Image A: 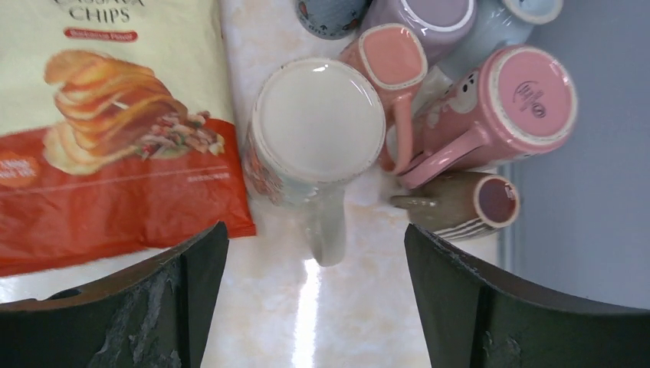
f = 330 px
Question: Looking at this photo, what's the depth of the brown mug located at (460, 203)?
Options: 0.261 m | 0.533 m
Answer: 0.261 m

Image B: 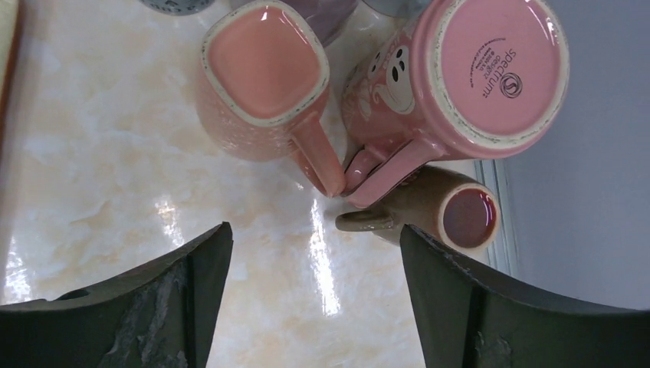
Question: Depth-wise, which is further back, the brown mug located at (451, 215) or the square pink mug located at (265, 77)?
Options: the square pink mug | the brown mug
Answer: the brown mug

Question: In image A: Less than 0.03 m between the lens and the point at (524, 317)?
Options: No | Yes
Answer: No

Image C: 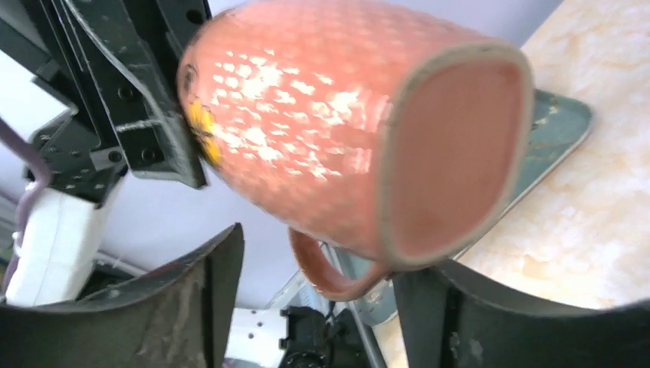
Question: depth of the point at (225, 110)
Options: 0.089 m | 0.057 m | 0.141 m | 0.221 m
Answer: 0.089 m

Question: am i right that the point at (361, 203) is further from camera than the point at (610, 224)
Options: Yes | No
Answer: No

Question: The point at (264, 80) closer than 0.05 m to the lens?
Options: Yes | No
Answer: No

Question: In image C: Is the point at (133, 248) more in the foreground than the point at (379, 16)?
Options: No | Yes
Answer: No

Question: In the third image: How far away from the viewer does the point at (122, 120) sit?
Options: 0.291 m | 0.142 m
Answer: 0.142 m

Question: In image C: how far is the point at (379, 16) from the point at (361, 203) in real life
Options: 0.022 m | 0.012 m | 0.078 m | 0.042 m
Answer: 0.042 m

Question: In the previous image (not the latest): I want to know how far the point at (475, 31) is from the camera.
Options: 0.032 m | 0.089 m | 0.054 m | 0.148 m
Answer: 0.148 m

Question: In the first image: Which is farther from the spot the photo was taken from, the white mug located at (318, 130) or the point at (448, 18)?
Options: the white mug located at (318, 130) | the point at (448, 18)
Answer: the point at (448, 18)

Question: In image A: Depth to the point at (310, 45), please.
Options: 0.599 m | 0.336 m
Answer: 0.336 m

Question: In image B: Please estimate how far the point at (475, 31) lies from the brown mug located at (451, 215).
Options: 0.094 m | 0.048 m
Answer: 0.094 m

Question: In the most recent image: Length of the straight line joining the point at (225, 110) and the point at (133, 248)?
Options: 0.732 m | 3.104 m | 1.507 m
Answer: 0.732 m

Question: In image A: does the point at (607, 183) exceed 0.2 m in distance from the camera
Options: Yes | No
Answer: Yes

